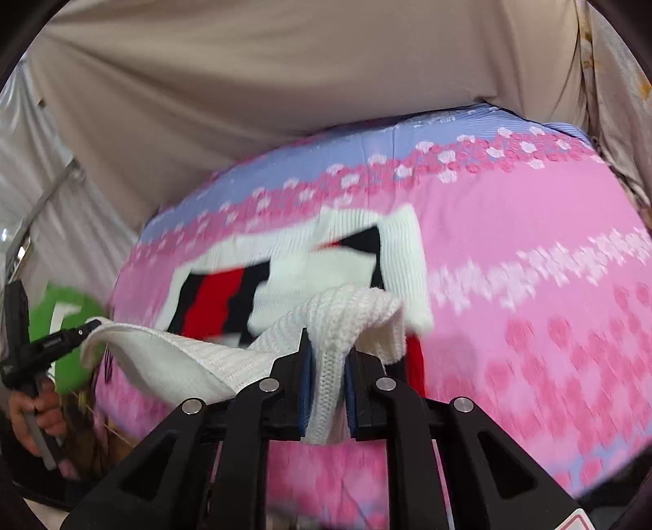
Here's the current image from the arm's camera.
Prompt: Estimate the distance from the camera to the sweater seen at 285,277. Give it in cm.
Response: 35.9 cm

Prompt: Estimate the distance from the camera to the bedspread seen at 529,285. Give it in cm.
Response: 23.2 cm

Prompt: Estimate the distance from the camera to the point at 292,232. Give it in cm.
Response: 43.4 cm

Prompt: Estimate the distance from the camera to the point at 271,168. Give it in cm.
Response: 62.0 cm

Prompt: Estimate the distance from the camera to the point at 527,267. Give it in cm.
Response: 24.4 cm

Prompt: Estimate the distance from the camera to the point at 307,89. Give it in cm.
Response: 45.4 cm

Prompt: Is the point at 331,464 further away from the camera than the point at 216,137?
Response: No

Prompt: Find the distance between the point at 307,89 and the point at 271,168. Give it in cm.
Response: 23.5 cm

